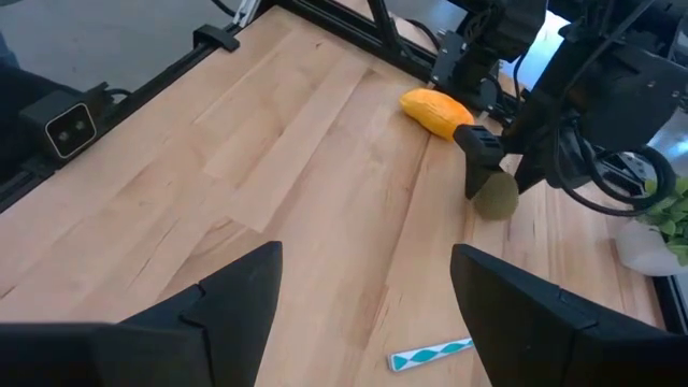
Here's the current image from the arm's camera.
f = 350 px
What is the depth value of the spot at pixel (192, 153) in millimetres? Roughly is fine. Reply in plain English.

It's 384 mm away.

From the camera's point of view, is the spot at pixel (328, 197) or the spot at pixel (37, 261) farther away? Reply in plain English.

It's the spot at pixel (328, 197).

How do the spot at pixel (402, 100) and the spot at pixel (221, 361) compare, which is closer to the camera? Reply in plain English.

The spot at pixel (221, 361), by the look of it.

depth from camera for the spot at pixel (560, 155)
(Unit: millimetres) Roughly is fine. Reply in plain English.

The depth is 355 mm.

